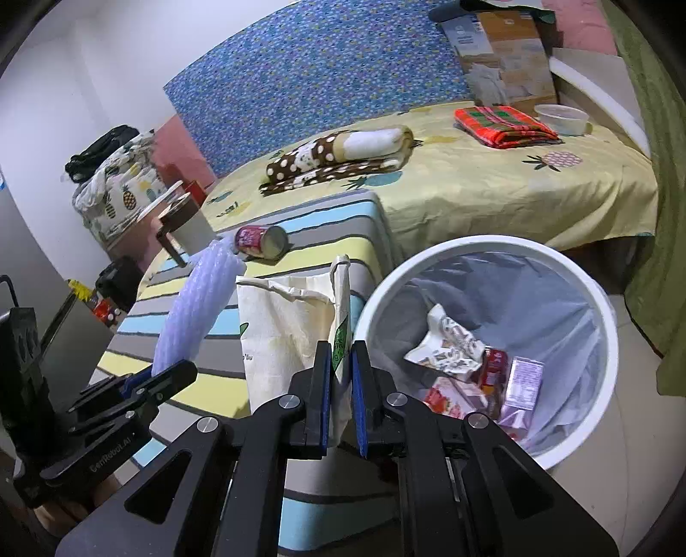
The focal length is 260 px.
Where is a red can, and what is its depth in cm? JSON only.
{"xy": [268, 242], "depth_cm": 36.9}
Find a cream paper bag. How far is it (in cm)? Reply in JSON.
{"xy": [287, 314], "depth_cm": 13.0}
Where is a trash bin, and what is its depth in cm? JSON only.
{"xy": [522, 298], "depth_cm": 24.5}
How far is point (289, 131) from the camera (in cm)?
131.1
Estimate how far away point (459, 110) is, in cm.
73.1
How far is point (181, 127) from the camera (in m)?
1.270
